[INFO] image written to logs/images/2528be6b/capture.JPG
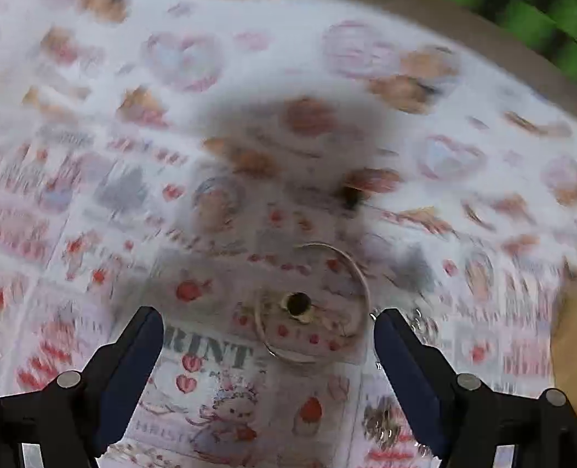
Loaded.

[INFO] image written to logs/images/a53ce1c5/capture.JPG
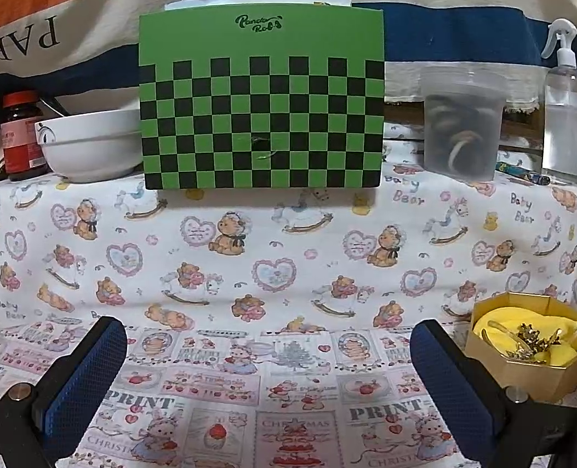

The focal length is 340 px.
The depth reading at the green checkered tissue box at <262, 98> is 8.3in.
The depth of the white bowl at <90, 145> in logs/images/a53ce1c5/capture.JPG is 9.0in.
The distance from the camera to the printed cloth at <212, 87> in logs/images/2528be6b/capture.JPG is 5.4in.
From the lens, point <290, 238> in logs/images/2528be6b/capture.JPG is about 7.1in away.
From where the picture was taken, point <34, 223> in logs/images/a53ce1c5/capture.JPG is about 9.9in away.
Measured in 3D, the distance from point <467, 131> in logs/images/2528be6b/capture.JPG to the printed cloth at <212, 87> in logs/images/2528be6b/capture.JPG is 4.6in.
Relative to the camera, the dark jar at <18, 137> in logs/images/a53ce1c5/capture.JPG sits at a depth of 10.5in.
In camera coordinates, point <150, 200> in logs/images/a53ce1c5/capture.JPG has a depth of 10.0in.
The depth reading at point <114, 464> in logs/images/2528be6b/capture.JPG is 4.3in.
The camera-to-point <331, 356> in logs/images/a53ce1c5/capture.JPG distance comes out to 10.5in.
